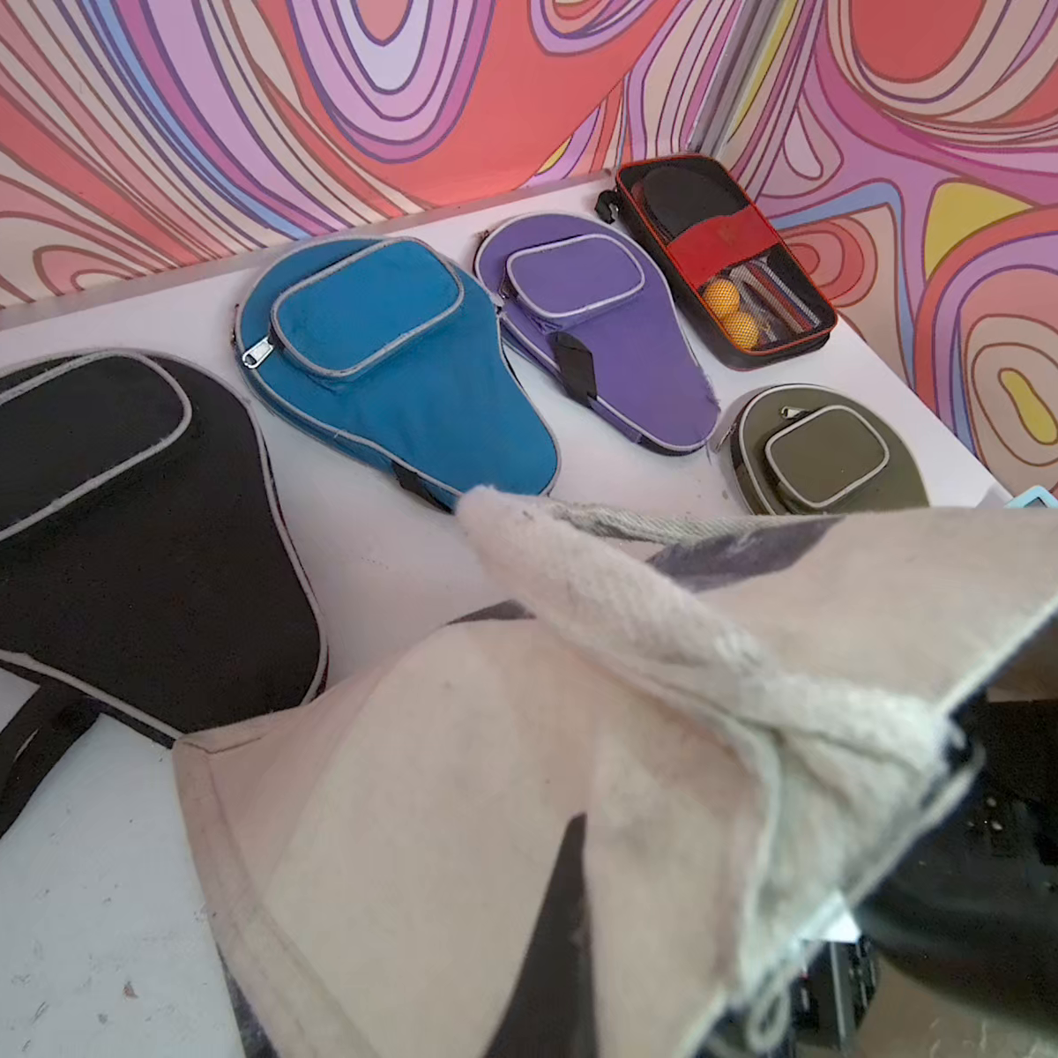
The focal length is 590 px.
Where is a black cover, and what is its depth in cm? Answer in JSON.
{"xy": [79, 541], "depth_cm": 34.0}
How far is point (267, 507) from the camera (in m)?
0.380
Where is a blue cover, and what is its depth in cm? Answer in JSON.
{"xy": [368, 328], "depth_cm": 45.5}
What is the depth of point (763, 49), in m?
0.728
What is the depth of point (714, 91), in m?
0.777
